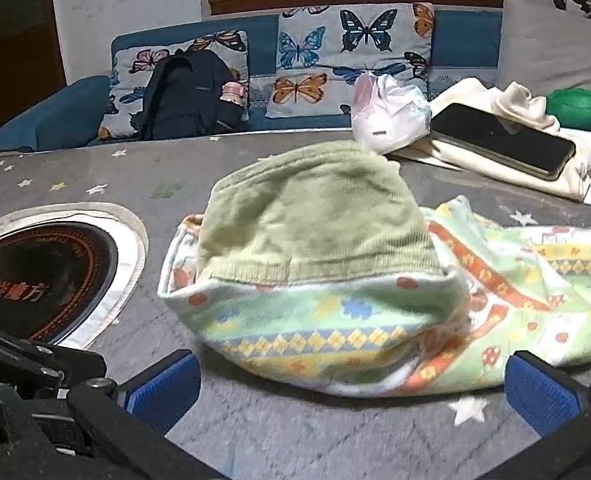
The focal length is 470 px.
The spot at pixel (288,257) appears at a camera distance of 24 cm.
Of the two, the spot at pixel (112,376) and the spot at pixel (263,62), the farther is the spot at pixel (263,62).
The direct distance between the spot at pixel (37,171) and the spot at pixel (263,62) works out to 139 cm.
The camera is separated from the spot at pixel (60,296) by 36 cm.
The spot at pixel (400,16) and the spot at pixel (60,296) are 169 cm apart.
